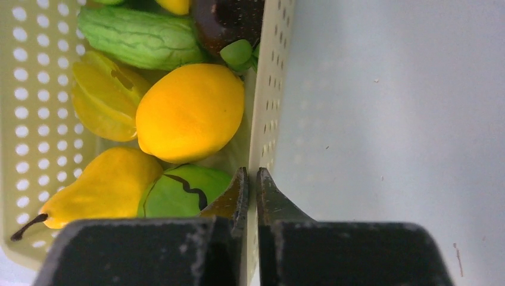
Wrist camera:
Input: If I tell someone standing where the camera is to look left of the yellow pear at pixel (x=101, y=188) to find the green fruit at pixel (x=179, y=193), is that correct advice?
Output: no
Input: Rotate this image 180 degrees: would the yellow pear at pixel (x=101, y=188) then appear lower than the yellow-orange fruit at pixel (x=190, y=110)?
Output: no
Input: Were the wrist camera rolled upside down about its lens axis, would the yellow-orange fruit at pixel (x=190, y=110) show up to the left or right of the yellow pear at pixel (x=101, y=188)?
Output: left
